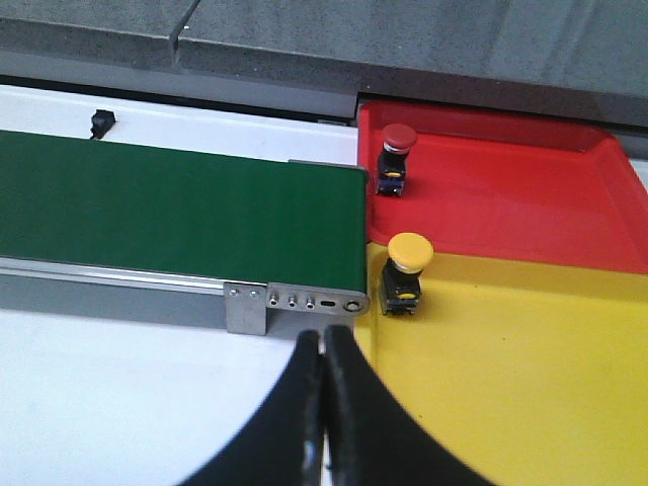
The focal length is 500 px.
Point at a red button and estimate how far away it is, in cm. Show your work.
Position in the image: (399, 136)
Opposite edges: (383, 136), (416, 136)
Size in the image = 416 − 383 = 33 px
Physical size ≈ 3.5 cm
Depth = focal length × physical size / size in the image = 500 × 3.5 / 33 = 53.0 cm
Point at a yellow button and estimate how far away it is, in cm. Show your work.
Position in the image: (410, 250)
Opposite edges: (395, 235), (426, 266)
Size in the image = √((426 − 395)² + (266 − 235)²) = 44 px
Physical size ≈ 3.7 cm
Depth = focal length × physical size / size in the image = 500 × 3.7 / 44 = 42.0 cm
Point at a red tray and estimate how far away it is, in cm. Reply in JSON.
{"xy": [507, 186], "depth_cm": 58.9}
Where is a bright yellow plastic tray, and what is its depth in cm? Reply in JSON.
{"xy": [518, 361], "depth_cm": 42.7}
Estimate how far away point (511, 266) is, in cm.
46.9
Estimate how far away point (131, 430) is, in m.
0.365
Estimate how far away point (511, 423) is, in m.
0.390
